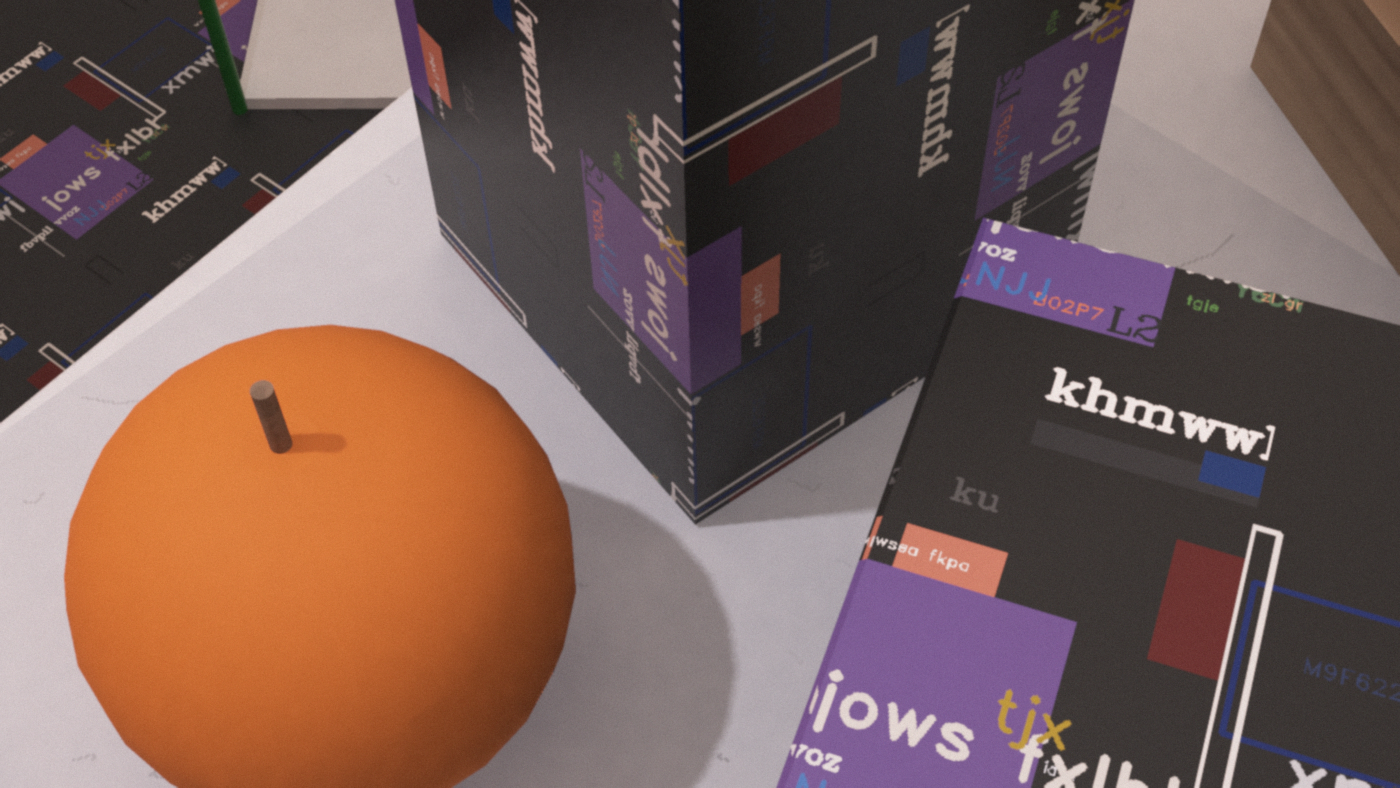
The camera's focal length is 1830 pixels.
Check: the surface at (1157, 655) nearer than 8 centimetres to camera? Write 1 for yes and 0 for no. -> 0
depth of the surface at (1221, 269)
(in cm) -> 28.2 centimetres.
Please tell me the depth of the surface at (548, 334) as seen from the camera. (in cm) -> 26.7 centimetres.
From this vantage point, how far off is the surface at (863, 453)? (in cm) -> 26.3 centimetres.
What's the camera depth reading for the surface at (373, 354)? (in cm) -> 21.1 centimetres.
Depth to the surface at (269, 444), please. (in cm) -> 19.7 centimetres.
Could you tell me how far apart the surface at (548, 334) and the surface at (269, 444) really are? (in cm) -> 7.5 centimetres.
